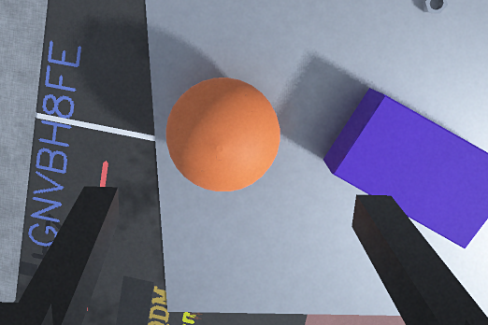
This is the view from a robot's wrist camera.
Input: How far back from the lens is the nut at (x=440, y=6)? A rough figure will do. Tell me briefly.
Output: 22 cm, roughly.
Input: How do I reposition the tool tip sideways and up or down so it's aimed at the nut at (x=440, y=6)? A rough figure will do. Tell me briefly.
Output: 11 cm right and 5 cm up, then it's aligned.
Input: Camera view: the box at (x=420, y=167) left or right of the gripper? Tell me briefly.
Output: Going by the photo, right.
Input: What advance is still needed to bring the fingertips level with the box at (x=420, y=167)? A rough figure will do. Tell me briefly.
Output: It's 8 cm.
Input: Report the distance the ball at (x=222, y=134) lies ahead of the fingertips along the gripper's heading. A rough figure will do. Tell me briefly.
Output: 6 cm from the fingertips.
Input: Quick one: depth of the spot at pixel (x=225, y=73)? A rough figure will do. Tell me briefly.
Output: 24 cm.
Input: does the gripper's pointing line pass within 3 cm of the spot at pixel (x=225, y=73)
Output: yes
